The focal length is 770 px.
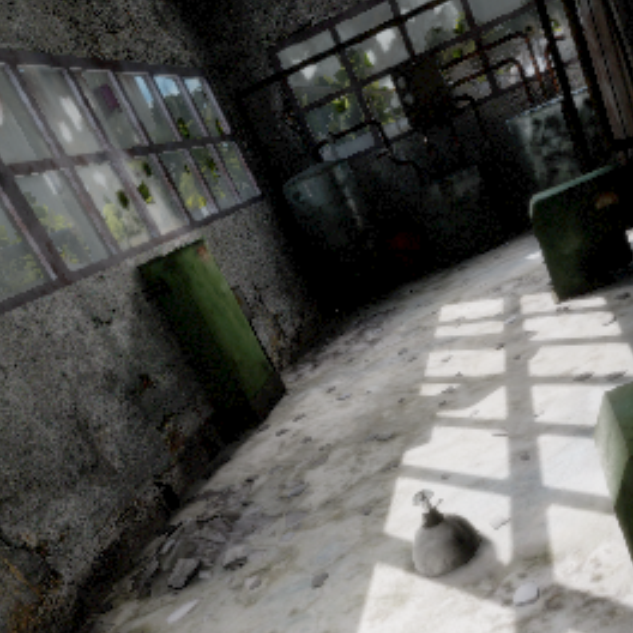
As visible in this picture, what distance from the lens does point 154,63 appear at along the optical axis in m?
14.4

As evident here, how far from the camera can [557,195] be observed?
9792mm

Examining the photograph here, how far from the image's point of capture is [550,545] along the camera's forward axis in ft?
15.3

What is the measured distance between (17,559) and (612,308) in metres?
6.68

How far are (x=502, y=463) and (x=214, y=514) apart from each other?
11.2ft

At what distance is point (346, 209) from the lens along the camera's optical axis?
53.5 feet

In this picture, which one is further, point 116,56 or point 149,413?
point 116,56

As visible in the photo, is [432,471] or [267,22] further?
[267,22]

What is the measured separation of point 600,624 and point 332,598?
221 cm

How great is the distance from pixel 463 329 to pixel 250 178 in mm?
7207

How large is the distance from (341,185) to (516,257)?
13.0 ft

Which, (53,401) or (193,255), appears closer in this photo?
(53,401)

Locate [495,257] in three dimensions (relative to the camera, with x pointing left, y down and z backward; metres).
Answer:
(-3.49, -1.08, -14.97)

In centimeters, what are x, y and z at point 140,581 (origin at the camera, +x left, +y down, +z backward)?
(159, 246, -716)

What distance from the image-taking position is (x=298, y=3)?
665 inches

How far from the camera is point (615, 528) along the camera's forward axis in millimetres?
4478

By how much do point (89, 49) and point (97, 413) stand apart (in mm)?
5883

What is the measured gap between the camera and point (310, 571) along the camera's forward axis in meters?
5.92

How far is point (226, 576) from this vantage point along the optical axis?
6578 mm

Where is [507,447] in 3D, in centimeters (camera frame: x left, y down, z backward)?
(-166, 113, -645)

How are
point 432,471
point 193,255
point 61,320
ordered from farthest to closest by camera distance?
point 193,255
point 61,320
point 432,471

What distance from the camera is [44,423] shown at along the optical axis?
25.8 ft

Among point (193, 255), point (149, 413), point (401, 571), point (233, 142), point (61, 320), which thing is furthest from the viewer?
point (233, 142)
